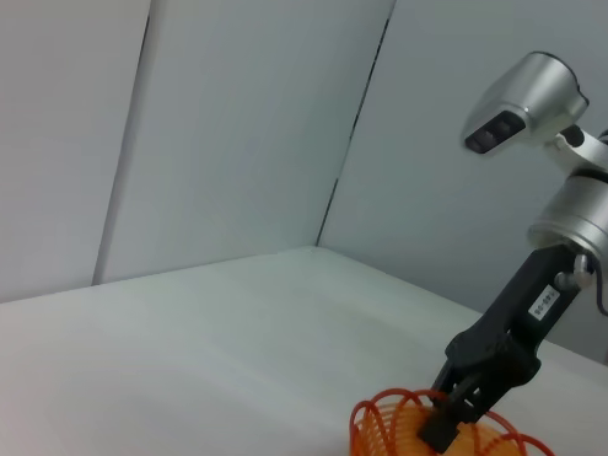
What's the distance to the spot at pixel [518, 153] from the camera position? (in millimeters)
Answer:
~830 millimeters
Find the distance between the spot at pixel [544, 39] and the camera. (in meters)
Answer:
~0.805 meters
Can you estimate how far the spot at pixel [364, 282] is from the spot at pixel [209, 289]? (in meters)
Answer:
~0.236 meters
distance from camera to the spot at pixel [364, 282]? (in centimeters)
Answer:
~84.8 centimeters
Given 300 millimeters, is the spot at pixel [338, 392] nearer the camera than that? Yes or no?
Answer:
no
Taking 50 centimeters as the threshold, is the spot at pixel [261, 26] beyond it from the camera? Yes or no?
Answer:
yes
